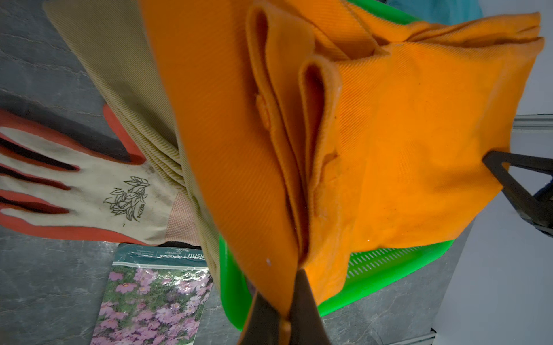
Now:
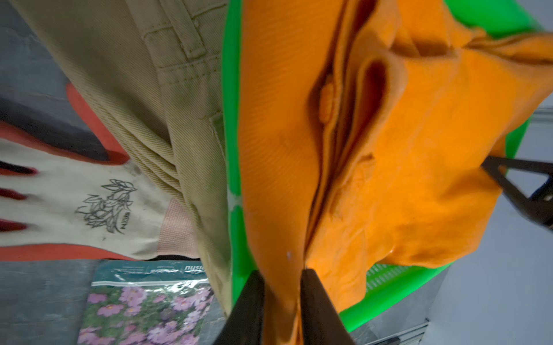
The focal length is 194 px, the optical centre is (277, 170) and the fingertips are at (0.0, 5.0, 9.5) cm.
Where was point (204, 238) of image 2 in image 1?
[204, 227]
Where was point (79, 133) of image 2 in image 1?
[109, 141]
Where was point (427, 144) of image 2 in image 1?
[395, 137]
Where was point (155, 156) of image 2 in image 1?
[165, 157]
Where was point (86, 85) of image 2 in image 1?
[118, 105]
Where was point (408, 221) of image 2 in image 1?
[395, 212]
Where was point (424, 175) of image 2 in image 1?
[402, 167]
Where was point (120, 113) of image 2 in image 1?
[141, 125]
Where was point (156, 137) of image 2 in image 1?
[166, 142]
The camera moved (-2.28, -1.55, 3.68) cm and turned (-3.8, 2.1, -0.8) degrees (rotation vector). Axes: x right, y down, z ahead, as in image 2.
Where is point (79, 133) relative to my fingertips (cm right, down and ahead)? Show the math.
Match in image 1: (109, 141)
Lens distortion: small, but non-square pixels can throw off triangulation
Estimated depth ~ 14.2 cm
Right of the camera ~ -14.6 cm
Down from the camera ~ -2.5 cm
From the fingertips = (right, down, depth) - fingertips = (-14.6, -2.5, 14.2) - (0.0, 5.0, 9.5) = (-14.6, -7.5, 4.7) cm
Between the fingers? no
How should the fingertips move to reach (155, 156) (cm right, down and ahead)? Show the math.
Match in image 1: (165, 157)
Lens distortion: small
Without the rotation = (165, 157) rotated by (3.8, -2.1, 0.8) degrees = (155, 142)
Shift in y = 142 - 156 = -14 px
Pixels from centre = 142 - 170 = -28 px
Depth = (focal length * move down - pixels from centre * move ahead) / shift = (194 * (-1.55) - (-28) * 3.68) / (-14) = (-300.7 - (-103.04)) / (-14) = -197.66 / (-14) = 14.1 cm
Right of the camera = (x - centre x) * depth / focal length = (155 - 277) * 14.1 / 194 = -8.9 cm
Down from the camera = (y - centre y) * depth / focal length = (156 - 170) * 14.1 / 194 = -1.0 cm
From the fingertips = (right, down, depth) - fingertips = (-8.9, -1.0, 14.1) - (0.0, 5.0, 9.5) = (-8.9, -6.0, 4.6) cm
Between the fingers? no
